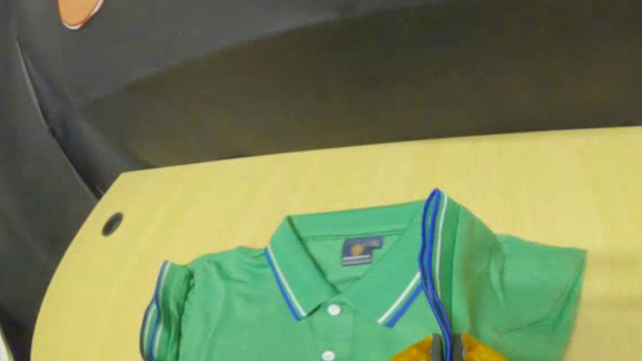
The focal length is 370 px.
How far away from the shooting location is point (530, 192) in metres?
0.27

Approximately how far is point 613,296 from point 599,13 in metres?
0.25

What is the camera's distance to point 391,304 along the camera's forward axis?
0.24 metres

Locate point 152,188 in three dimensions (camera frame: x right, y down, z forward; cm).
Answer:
(-29.3, 1.4, 55.6)

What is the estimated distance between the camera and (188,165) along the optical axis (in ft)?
1.84

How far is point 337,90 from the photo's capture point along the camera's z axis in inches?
13.88

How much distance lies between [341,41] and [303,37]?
0.04 metres

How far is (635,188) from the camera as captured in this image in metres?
0.22

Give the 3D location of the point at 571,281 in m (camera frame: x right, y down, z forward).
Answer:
(0.164, 0.081, 0.187)

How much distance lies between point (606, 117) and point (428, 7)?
22.2 centimetres

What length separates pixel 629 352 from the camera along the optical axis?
136mm

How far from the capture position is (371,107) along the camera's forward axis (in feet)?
1.18

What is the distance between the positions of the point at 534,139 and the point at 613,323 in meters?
0.23

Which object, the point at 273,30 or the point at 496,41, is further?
the point at 273,30

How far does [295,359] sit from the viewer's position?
0.24 meters

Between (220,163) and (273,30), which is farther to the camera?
(220,163)

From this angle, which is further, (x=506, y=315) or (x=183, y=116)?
(x=183, y=116)

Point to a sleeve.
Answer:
(433, 263)

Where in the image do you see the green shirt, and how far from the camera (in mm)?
(260, 330), 274 mm
